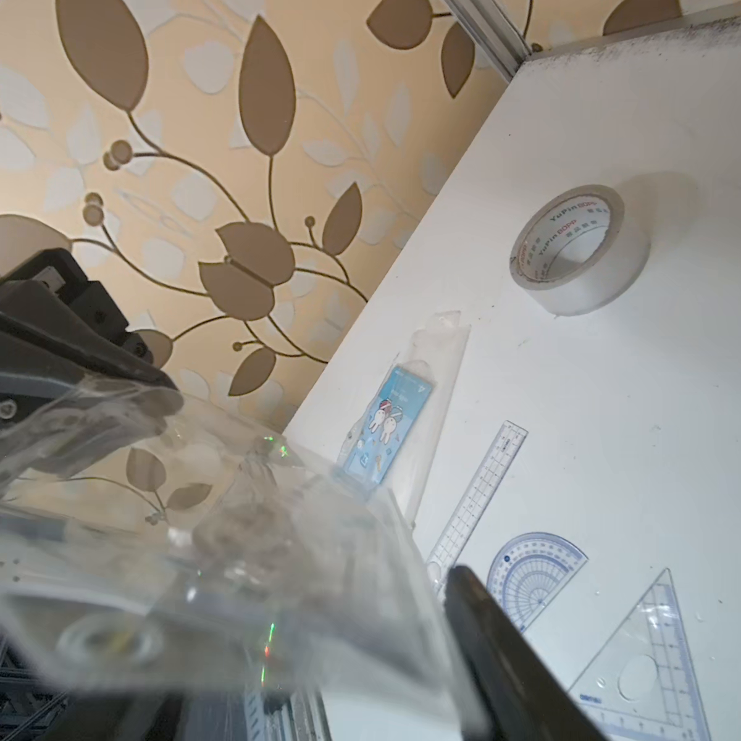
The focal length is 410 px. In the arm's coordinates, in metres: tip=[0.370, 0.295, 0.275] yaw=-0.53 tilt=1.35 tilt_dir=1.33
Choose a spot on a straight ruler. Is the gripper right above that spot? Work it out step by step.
Straight ruler: at (449, 546)
Where the gripper would land: (722, 700)
Gap right in the picture ≈ -0.148 m
Gap up in the picture ≈ 0.118 m
Picture right, in the arm's axes = (cos(yaw), sin(yaw)) = (cos(-0.53), sin(-0.53)) = (0.863, -0.506)
Picture up, in the arm's axes = (-sin(yaw), cos(yaw)) = (0.506, 0.863)
Move = gap right × picture right + gap up × picture up = -0.148 × (0.863, -0.506) + 0.118 × (0.506, 0.863) = (-0.068, 0.177) m
New position = tip + move = (0.370, 0.295) + (-0.068, 0.177) = (0.302, 0.472) m
Distance to move = √((-0.068)² + 0.177²) = 0.190 m
Lined up (within 0.02 m)? 0.190 ≥ 0.02, so no
